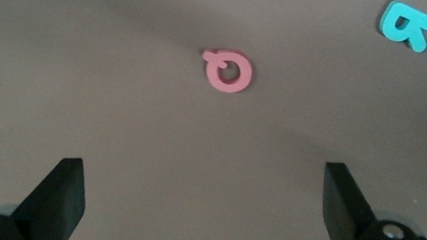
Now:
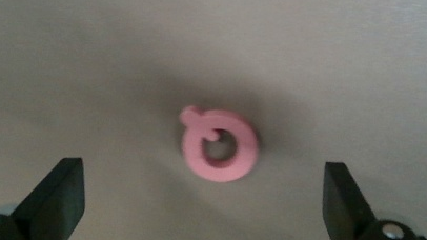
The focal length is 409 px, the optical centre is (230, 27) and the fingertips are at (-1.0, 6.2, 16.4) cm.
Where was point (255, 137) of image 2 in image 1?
[251, 63]
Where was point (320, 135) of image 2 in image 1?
[292, 57]
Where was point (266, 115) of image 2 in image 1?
[256, 49]
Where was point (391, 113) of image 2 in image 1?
[334, 38]
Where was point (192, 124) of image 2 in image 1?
[210, 60]
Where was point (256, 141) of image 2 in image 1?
[251, 66]
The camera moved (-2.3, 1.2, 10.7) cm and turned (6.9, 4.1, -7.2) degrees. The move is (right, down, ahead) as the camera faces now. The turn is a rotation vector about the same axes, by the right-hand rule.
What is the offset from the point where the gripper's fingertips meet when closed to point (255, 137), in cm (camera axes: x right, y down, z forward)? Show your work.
In image 1: (251, 63)
Lens distortion: small
Without the rotation = (251, 63) rotated by (-6.9, -4.1, 7.2) degrees = (214, 114)
Shift in x = 214 - 255 = -41 px
Pixels from centre = 214 - 230 = -16 px
Depth = (focal length × move right - pixels from centre × move ahead) / shift = (409 × (-2.3) - (-16) × 10.7) / (-41) = (-940.7 - (-171.2)) / (-41) = -769.5 / (-41) = 18.8 cm
Right of the camera = (x - centre x) × depth / focal length = (255 - 230) × 18.8 / 409 = 1.1 cm
Down from the camera = (y - centre y) × depth / focal length = (137 - 27) × 18.8 / 409 = 5.1 cm
From the fingertips = (right, down, depth) - fingertips = (1.1, 5.1, 18.8) - (-1.0, 6.2, 16.4) = (2.1, -1.1, 2.4) cm
Between the fingers? no
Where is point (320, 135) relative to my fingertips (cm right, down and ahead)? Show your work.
In image 1: (292, 57)
Lens distortion: small
Without the rotation = (292, 57) rotated by (-6.9, -4.1, 7.2) degrees = (256, 112)
Shift in x = 256 - 320 = -64 px
Pixels from centre = 256 - 230 = 26 px
Depth = (focal length × move right - pixels from centre × move ahead) / shift = (409 × (-2.3) - 26 × 10.7) / (-64) = (-940.7 - 278.2) / (-64) = -1218.9 / (-64) = 19.0 cm
Right of the camera = (x - centre x) × depth / focal length = (320 - 230) × 19.0 / 409 = 4.2 cm
Down from the camera = (y - centre y) × depth / focal length = (135 - 27) × 19.0 / 409 = 5.0 cm
From the fingertips = (right, down, depth) - fingertips = (4.2, 5.0, 19.0) - (-1.0, 6.2, 16.4) = (5.2, -1.2, 2.6) cm
Between the fingers? no
